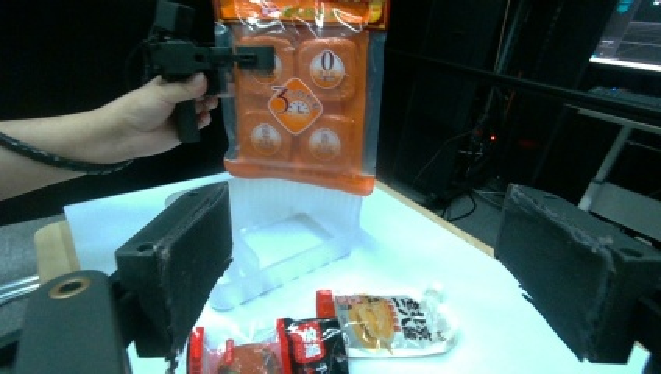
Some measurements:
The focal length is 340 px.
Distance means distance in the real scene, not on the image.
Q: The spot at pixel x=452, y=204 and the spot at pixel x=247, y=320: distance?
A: 1740 millimeters.
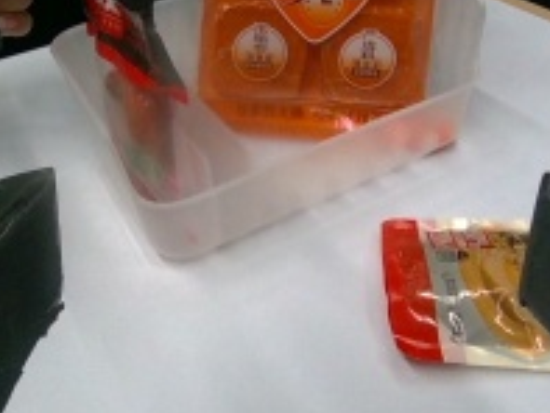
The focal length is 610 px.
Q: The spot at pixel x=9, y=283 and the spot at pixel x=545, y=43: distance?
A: 513 millimeters.
